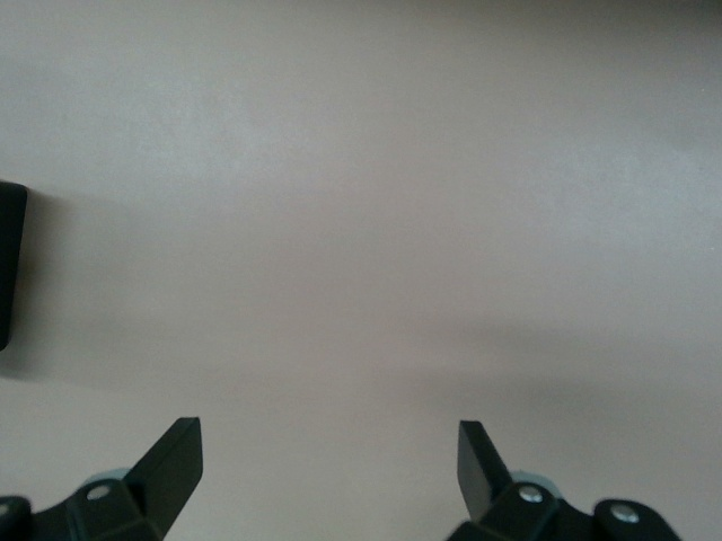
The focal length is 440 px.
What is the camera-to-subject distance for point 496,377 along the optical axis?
57.4cm

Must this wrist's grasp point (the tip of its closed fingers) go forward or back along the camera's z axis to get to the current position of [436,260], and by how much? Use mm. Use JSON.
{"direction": "forward", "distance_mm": 394}

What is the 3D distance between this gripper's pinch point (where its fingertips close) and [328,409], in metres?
0.440

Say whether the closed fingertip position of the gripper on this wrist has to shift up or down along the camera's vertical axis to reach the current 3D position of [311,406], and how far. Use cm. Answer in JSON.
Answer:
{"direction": "down", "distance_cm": 12.0}

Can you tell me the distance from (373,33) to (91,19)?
0.347m

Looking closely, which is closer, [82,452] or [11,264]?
[11,264]

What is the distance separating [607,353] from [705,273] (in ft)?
0.521

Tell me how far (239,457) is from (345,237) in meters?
0.335

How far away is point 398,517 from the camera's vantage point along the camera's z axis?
0.601 metres

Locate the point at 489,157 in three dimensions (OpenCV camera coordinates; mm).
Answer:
(155, -143, 541)

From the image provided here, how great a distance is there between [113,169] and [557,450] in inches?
27.17

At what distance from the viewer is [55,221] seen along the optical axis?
561 mm

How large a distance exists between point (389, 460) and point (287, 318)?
0.784ft

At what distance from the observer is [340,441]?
58.9 centimetres

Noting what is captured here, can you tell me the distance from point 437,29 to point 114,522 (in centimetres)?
57.1

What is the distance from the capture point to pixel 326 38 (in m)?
0.528

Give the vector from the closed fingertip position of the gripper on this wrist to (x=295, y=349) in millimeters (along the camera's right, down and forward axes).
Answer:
(-80, 43, 412)

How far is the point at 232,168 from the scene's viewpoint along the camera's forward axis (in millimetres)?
549

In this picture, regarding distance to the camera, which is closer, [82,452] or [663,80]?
[663,80]

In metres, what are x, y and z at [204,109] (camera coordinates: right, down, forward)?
(-0.198, -0.203, 0.541)

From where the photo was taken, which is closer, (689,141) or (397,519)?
(689,141)

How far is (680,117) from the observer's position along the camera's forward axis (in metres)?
0.530

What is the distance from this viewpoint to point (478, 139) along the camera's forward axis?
53.8 cm

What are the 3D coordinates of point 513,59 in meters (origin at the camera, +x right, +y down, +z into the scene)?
(0.182, -0.259, 0.526)

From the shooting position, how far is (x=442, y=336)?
1.867 ft
